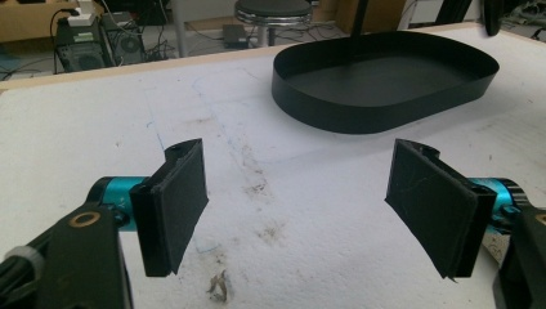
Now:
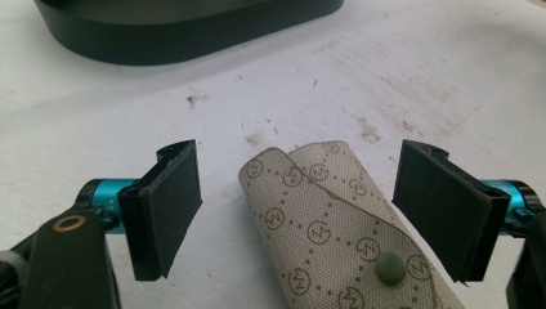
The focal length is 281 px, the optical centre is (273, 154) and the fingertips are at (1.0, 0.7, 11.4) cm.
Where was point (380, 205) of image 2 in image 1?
out of view
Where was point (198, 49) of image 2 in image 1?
[389, 124]
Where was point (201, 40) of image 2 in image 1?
[393, 118]
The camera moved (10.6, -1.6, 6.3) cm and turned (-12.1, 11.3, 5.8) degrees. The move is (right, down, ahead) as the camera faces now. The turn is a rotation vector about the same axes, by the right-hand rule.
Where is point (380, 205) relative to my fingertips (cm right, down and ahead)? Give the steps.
In image 1: out of view, so can't triangulate
Depth by eye: about 11.0 cm
Right of the camera = (x - centre x) * depth / focal length = (380 - 273) * 11.0 / 281 = 4.2 cm
Down from the camera = (y - centre y) * depth / focal length = (205 - 154) * 11.0 / 281 = 2.0 cm
From the fingertips = (right, down, depth) - fingertips = (4.2, 2.0, 11.0) - (1.0, 0.7, 11.4) = (3.2, 1.3, -0.4) cm
Would the fingertips close on that exact spot? maybe
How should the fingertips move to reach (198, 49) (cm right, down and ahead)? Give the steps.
In image 1: (389, 124)
Lens distortion: small
With the camera's turn undone = (389, 124) rotated by (12.1, -11.3, -5.8) degrees = (326, 56)
Shift in x = 326 - 198 = 128 px
Pixels from centre = 326 - 273 = 53 px
Depth = (focal length * move right - pixels from centre * move ahead) / shift = (281 * 10.6 - 53 * 6.3) / 128 = (2978.6 - 333.9) / 128 = 2644.7 / 128 = 20.7 cm
Right of the camera = (x - centre x) * depth / focal length = (198 - 273) * 20.7 / 281 = -5.5 cm
Down from the camera = (y - centre y) * depth / focal length = (49 - 154) * 20.7 / 281 = -7.7 cm
From the fingertips = (right, down, depth) - fingertips = (-5.5, -7.7, 20.7) - (1.0, 0.7, 11.4) = (-6.5, -8.4, 9.3) cm
Would the fingertips close on that exact spot? no
